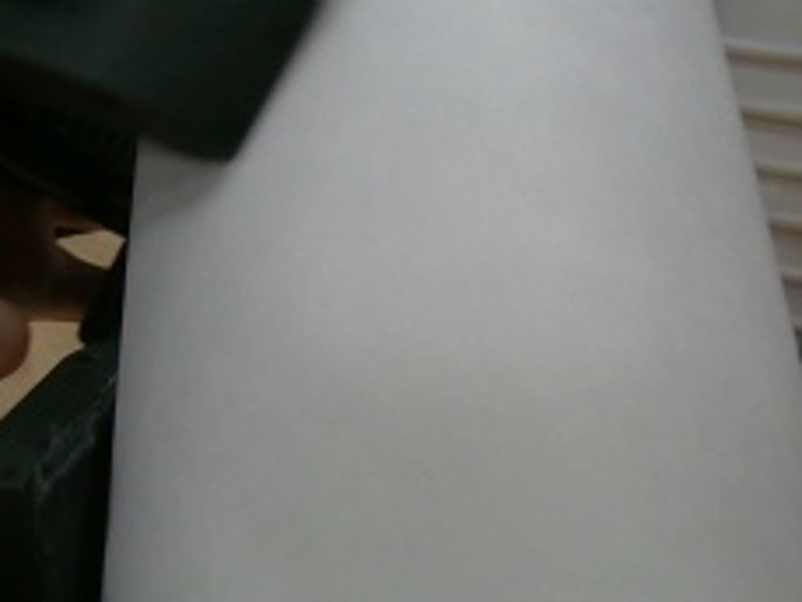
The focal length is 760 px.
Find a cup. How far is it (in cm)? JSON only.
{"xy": [467, 355], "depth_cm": 5.6}
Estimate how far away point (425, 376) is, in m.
0.06
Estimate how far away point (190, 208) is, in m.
0.07
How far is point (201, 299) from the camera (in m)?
0.07
